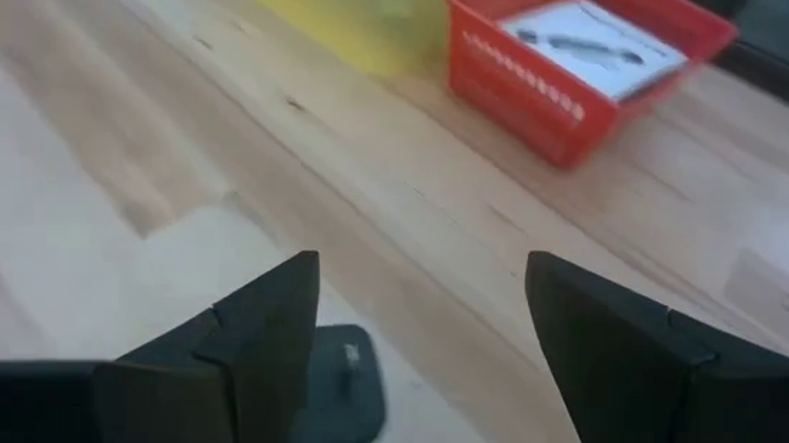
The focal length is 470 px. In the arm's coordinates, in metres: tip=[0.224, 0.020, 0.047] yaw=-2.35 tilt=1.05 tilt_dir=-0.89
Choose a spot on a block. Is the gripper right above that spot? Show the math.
Block: at (345, 377)
Going straight down, the gripper lands at: (371, 370)
Error right in the image ≈ -0.014 m
Error up in the image ≈ -0.017 m
Image right, in the arm's axes = (cos(yaw), sin(yaw)) = (cos(-2.35), sin(-2.35)) = (-0.703, -0.711)
Image up, in the arm's axes = (-sin(yaw), cos(yaw)) = (0.711, -0.703)
Move = error right × image right + error up × image up = -0.014 × (-0.703, -0.711) + (-0.017) × (0.711, -0.703) = (-0.002, 0.022) m
New position = tip + move = (0.224, 0.020) + (-0.002, 0.022) = (0.222, 0.042) m
Distance to move = √((-0.002)² + 0.022²) = 0.022 m
Lined up (within 0.02 m)? 0.022 ≥ 0.02, so no
